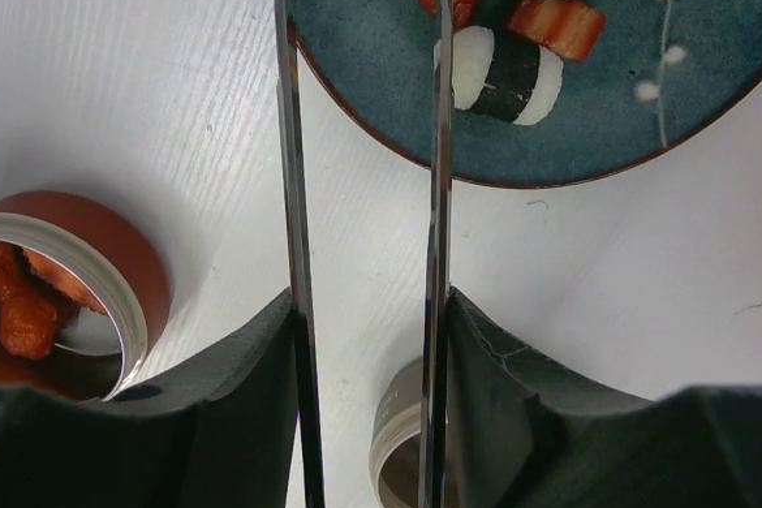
What's the distance between the gripper's fingertips and the food located at 564,25?
=> 129 mm.
What's the distance between the gripper's fingertips and the blue plate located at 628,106?
=> 145 mm.
